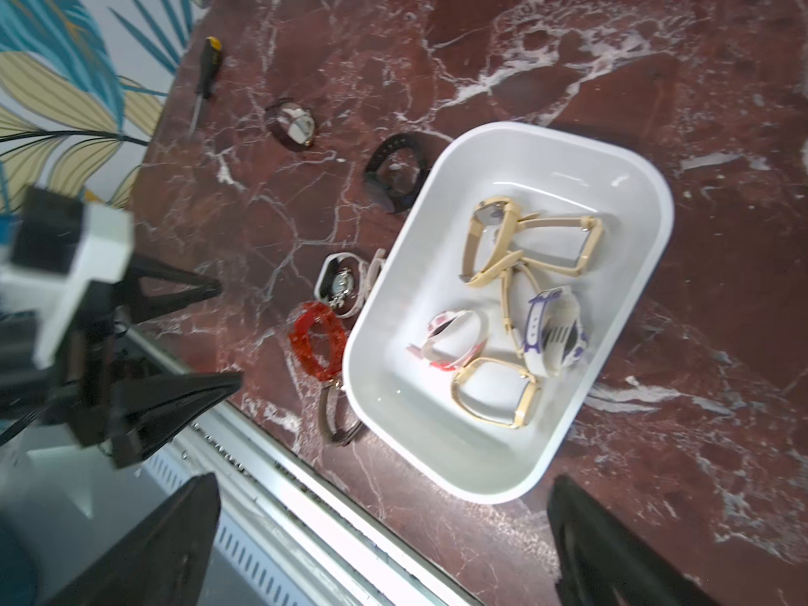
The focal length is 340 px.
How far is the dark brown watch at <294, 122> beyond where the jaws currently end, along the gripper axis?
Answer:
about 0.401 m
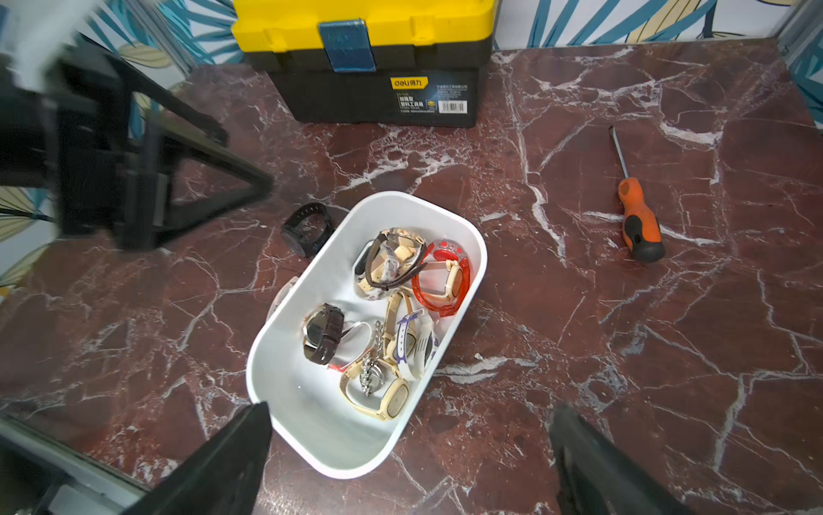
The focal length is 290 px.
How far is the storage box at <311, 415> beyond where the jaws currently end, along the gripper axis?
Answer:
about 0.131 m
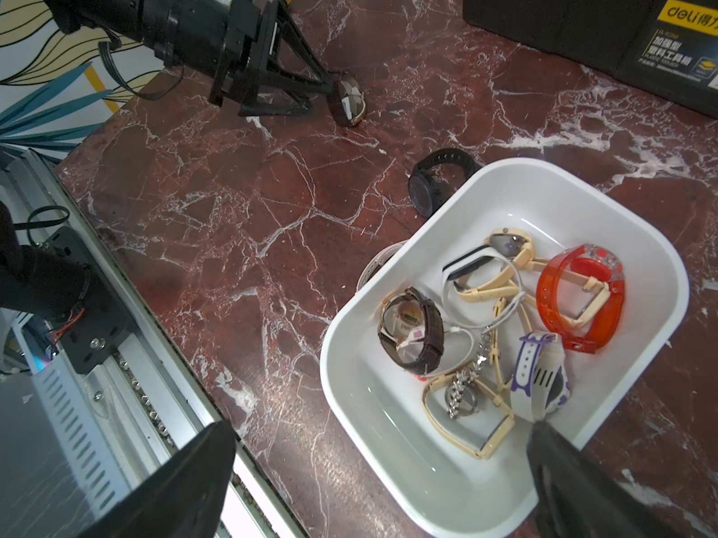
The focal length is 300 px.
How far is the storage box at <418, 470> beyond where the jaws currently end, along the gripper axis?
Answer:
about 0.077 m
